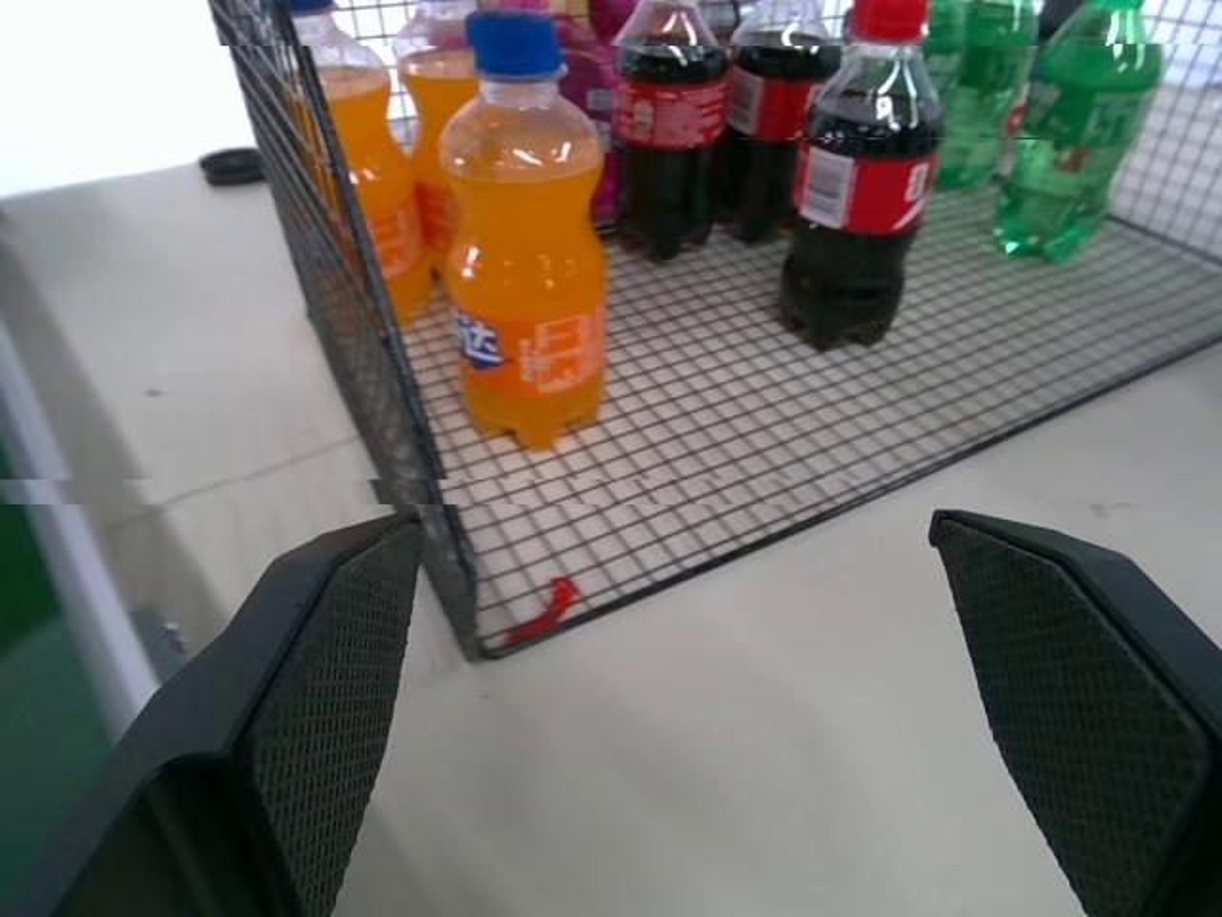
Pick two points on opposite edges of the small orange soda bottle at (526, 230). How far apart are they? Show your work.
Actual size ≈ 5.1 cm
Edges: (455, 233), (593, 229)
Size in pixels = √((593 − 455)² + (233 − 229)²) = 138 px
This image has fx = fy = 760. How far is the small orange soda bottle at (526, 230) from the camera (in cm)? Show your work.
Distance = focal length × actual size ÷ size in pixels = 760 × 5.1 ÷ 138 = 28.1 cm
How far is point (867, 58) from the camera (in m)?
0.308
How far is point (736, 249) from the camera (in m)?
0.456
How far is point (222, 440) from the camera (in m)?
0.323
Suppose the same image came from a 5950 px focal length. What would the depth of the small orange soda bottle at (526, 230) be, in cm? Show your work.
Distance = focal length × actual size ÷ size in pixels = 5950 × 5.1 ÷ 138 = 219.9 cm
